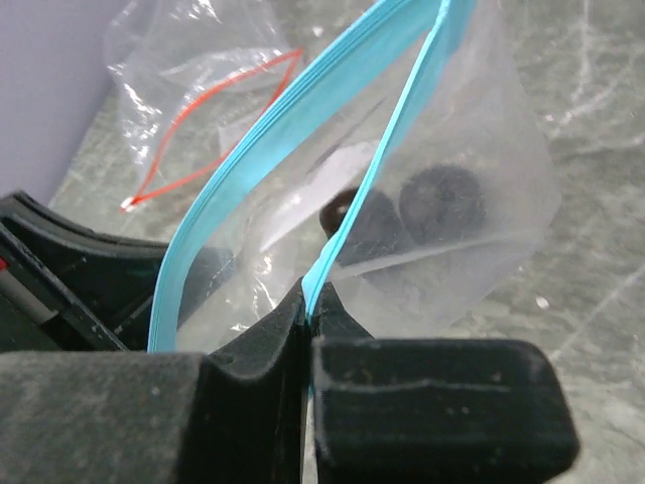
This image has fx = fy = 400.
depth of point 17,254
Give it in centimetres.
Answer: About 16.5 centimetres
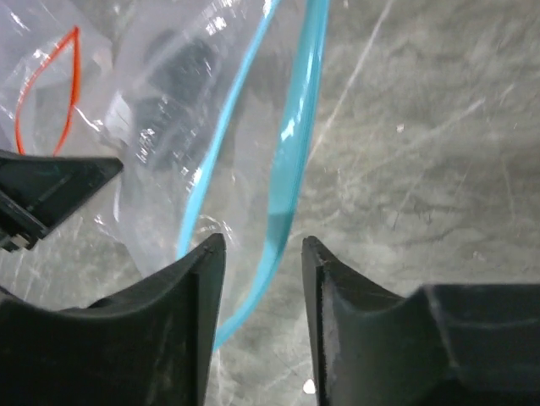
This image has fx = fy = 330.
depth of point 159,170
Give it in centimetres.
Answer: About 34.9 centimetres
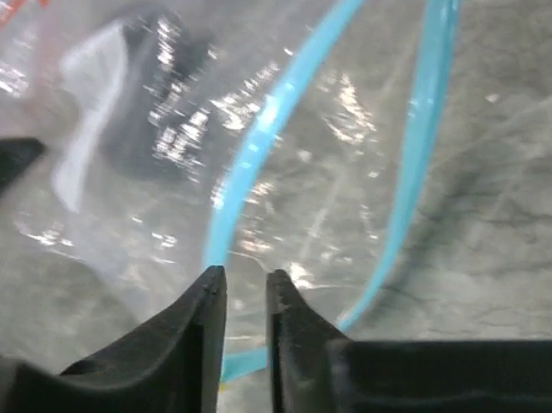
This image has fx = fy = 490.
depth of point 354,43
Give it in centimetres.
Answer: About 25.3 centimetres
